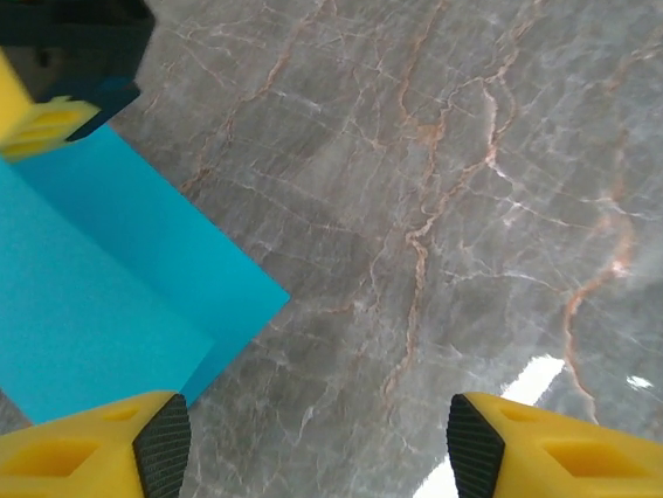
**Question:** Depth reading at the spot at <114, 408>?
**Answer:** Roughly 80 millimeters

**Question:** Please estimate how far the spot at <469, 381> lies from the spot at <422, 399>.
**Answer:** Roughly 19 millimeters

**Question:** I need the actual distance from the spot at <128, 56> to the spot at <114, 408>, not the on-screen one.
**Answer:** Roughly 70 millimeters

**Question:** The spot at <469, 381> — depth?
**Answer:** Roughly 174 millimeters

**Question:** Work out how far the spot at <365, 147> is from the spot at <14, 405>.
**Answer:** Roughly 165 millimeters

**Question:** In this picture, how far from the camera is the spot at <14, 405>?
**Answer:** Roughly 161 millimeters

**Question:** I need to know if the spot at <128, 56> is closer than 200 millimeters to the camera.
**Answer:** Yes

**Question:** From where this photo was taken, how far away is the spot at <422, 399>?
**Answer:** Roughly 171 millimeters

